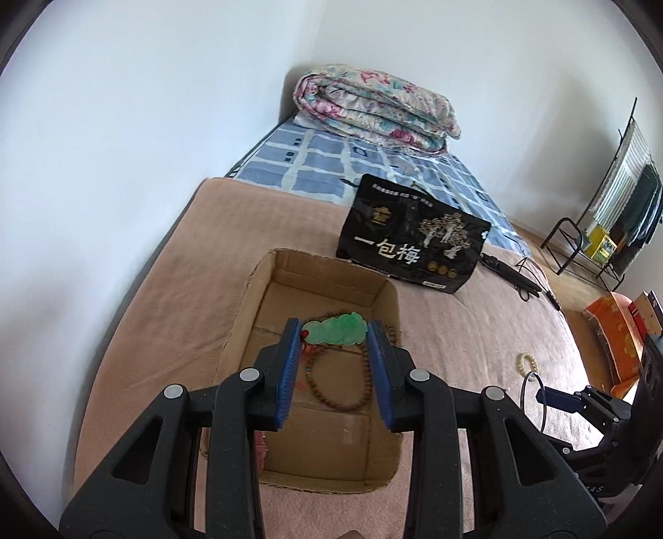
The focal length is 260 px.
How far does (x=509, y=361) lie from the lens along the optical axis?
0.347 m

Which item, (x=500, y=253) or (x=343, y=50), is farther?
(x=343, y=50)

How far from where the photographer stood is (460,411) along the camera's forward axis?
60 millimetres

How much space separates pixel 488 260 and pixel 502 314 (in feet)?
0.480

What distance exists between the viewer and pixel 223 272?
346 millimetres

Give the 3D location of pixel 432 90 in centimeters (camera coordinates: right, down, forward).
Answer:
(60.3, -102.6, 119.5)

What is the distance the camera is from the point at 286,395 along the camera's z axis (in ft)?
0.252

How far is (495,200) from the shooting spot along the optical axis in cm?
165.5

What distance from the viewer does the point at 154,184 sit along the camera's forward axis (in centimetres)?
29.9

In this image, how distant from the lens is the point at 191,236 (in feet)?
1.227

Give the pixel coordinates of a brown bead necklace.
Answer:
[360, 390]

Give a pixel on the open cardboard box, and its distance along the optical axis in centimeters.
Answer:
[265, 273], 32.0 centimeters

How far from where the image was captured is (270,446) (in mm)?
201

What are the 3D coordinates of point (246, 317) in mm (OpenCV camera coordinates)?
(-95, 62, 267)

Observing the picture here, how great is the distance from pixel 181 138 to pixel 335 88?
75.5cm

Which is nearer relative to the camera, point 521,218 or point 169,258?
point 169,258

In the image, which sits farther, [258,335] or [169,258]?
[169,258]

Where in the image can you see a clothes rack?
(613, 224)

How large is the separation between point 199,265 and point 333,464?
0.316 meters

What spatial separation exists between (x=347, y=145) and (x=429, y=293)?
0.707 meters

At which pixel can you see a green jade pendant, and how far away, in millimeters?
(337, 330), 116 millimeters
